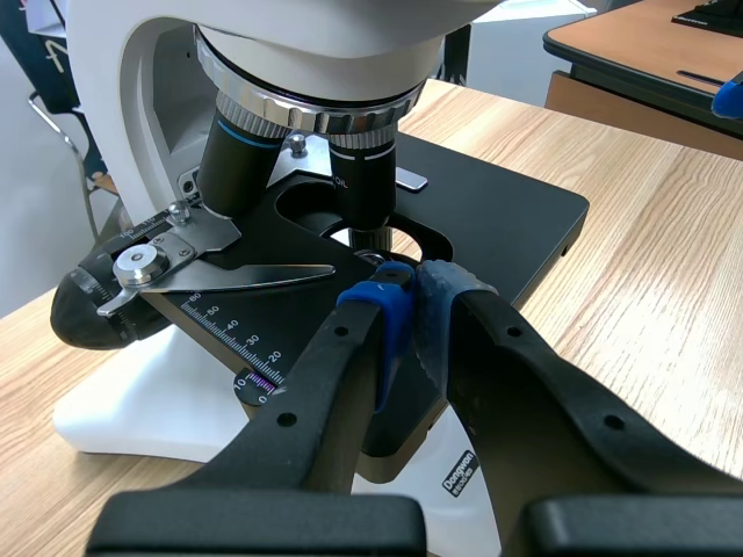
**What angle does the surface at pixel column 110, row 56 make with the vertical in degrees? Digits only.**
1

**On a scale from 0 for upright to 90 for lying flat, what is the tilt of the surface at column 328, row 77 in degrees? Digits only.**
9

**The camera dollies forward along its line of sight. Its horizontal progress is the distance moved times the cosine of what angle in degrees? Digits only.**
44

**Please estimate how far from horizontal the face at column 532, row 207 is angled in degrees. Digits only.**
2

